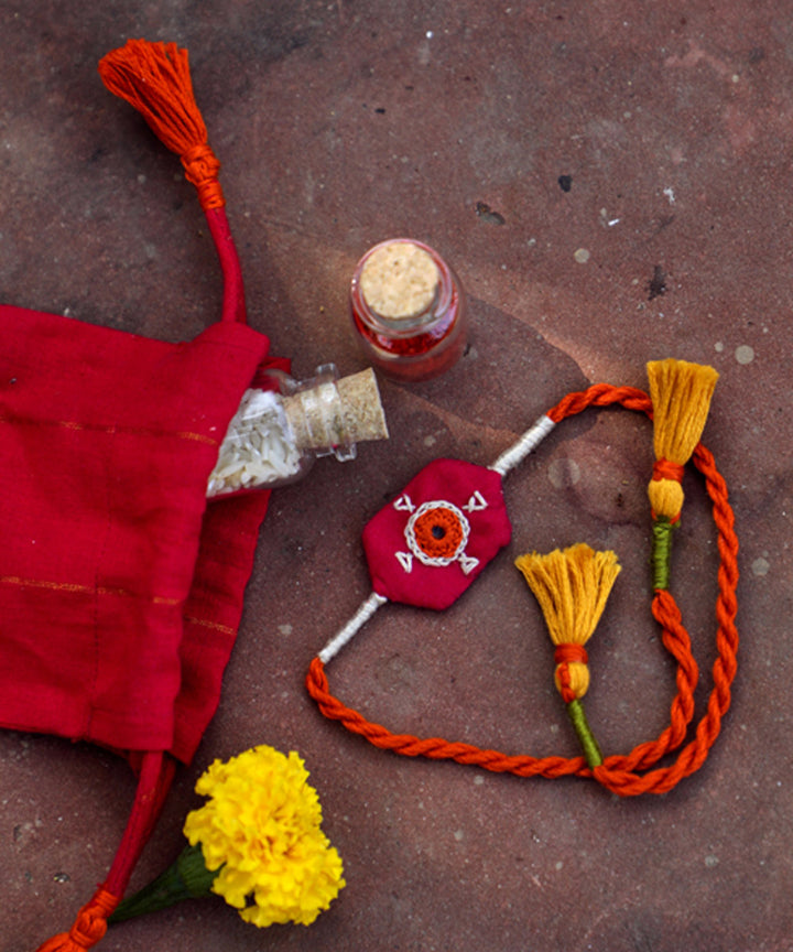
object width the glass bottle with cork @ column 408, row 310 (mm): 22
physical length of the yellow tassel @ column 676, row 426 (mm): 32
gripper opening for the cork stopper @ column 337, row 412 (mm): 13
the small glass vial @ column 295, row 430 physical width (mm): 20
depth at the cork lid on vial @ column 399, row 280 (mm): 228
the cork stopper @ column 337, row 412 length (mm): 19
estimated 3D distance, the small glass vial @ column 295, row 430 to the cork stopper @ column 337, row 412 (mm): 9
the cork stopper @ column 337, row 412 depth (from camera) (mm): 231
